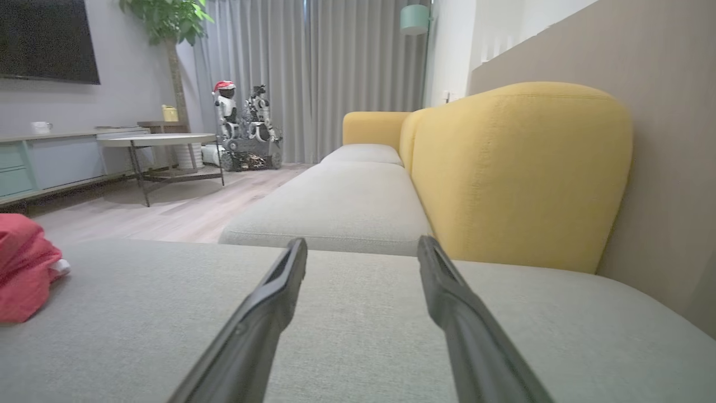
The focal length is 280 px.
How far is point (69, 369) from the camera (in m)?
0.243
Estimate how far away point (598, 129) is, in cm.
47.4
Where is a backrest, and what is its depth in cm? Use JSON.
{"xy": [523, 146], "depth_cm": 49.6}
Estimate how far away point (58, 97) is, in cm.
199.9
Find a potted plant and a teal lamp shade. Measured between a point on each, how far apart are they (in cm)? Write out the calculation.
Potted plant: at (172, 17), depth: about 262.8 cm
Teal lamp shade: at (418, 15), depth: about 270.3 cm
Gap across the image: about 243.7 cm
Depth gap = 270.3 - 262.8 = 7.5 cm
Straight-line distance = sqrt(gap across the image^2 + depth gap^2) = sqrt(243.7^2 + 7.5^2) = 243.8 cm
